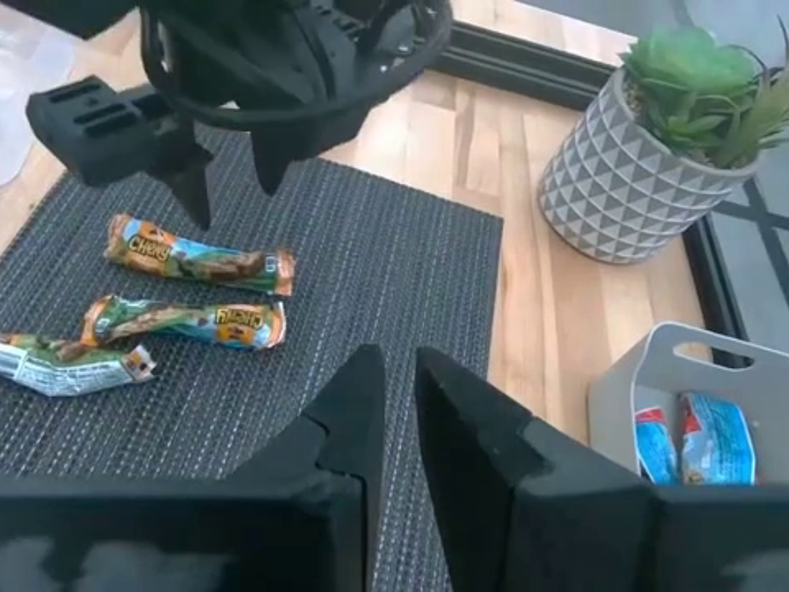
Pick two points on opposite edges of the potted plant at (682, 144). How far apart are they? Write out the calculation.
True size ~ 12.6 cm
Edges: (623, 68), (724, 198)
Apparent size = sqrt((724 - 623)**2 + (198 - 68)**2) = 165 px
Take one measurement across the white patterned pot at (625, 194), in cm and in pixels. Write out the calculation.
True size ~ 11.8 cm
Edges: (569, 137), (690, 223)
Apparent size = sqrt((690 - 569)**2 + (223 - 137)**2) = 148 px
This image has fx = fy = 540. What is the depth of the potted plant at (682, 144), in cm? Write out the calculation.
Distance = focal length * true size / apparent size = 540 * 12.6 / 165 = 41.2 cm
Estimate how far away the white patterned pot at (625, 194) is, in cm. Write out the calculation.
Distance = focal length * true size / apparent size = 540 * 11.8 / 148 = 43.1 cm
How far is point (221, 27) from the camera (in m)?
0.225
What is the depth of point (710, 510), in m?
0.035
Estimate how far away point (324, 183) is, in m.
0.469
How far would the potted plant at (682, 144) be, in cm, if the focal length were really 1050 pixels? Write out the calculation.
Distance = focal length * true size / apparent size = 1050 * 12.6 / 165 = 80.2 cm
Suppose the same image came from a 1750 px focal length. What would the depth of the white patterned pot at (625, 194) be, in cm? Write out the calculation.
Distance = focal length * true size / apparent size = 1750 * 11.8 / 148 = 139.5 cm
